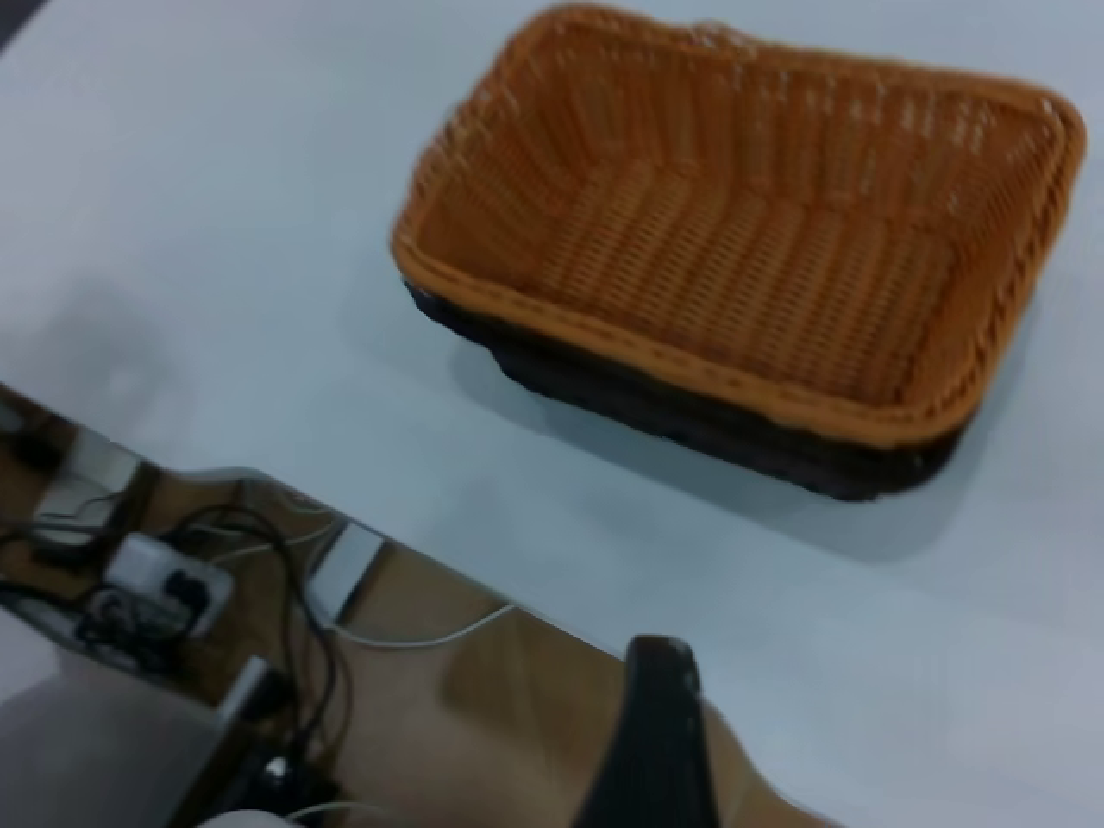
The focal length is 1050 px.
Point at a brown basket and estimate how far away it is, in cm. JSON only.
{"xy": [742, 242], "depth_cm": 59.2}
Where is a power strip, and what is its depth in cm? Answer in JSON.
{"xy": [156, 595], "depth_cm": 147.4}
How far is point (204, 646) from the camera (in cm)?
153.5
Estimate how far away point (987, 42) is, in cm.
67.0
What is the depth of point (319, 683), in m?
1.470
